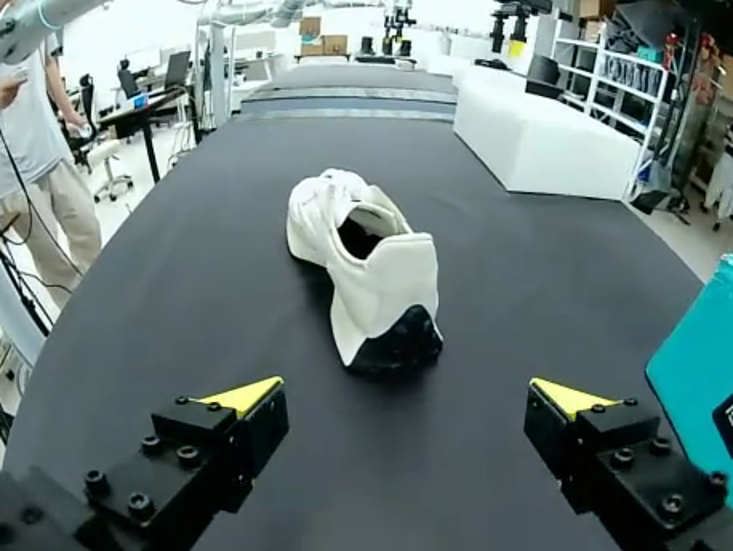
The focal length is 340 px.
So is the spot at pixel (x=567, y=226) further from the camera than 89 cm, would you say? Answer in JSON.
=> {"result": false}
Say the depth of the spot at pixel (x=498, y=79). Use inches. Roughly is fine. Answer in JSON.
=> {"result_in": 53}
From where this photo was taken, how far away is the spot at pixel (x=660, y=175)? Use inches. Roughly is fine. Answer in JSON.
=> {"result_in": 87}
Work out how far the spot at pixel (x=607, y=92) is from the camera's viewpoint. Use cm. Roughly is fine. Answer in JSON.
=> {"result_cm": 292}
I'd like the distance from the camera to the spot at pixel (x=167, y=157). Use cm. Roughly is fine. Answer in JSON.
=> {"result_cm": 281}
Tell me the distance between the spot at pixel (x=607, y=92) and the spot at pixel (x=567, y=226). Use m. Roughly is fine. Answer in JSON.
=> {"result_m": 4.21}
